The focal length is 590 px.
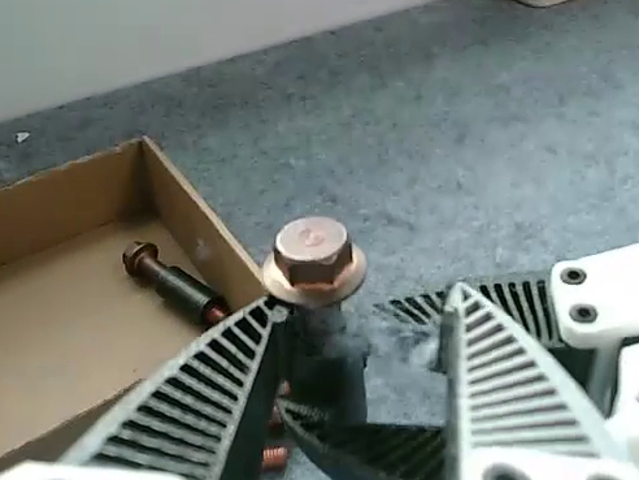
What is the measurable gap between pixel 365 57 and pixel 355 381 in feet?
1.404

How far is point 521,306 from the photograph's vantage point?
0.139 meters

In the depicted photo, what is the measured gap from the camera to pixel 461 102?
1.521 feet

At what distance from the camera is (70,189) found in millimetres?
333

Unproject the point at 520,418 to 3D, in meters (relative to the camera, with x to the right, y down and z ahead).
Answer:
(0.030, 0.026, 0.089)

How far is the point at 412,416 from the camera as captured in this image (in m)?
0.272

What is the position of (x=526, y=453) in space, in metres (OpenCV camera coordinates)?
(0.028, 0.028, 0.079)

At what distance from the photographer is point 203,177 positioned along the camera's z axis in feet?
1.305

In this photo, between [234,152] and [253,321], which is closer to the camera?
[253,321]

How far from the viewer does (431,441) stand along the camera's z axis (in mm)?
124

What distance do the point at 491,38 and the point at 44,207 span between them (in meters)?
0.416

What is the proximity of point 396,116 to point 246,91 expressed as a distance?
12.6 centimetres

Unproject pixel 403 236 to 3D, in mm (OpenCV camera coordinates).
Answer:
(51, -2, 355)

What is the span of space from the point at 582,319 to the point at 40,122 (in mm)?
429

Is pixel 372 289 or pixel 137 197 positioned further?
pixel 137 197

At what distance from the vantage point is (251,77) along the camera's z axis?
492 millimetres

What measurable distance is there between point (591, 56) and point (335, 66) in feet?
0.754

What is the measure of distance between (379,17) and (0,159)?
0.365 meters

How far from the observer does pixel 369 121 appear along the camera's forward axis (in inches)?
17.50

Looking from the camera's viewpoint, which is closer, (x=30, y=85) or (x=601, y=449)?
(x=601, y=449)

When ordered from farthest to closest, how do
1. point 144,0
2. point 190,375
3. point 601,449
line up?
1. point 144,0
2. point 190,375
3. point 601,449

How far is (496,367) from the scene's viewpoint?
99 mm

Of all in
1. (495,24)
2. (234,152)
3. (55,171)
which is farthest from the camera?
(495,24)
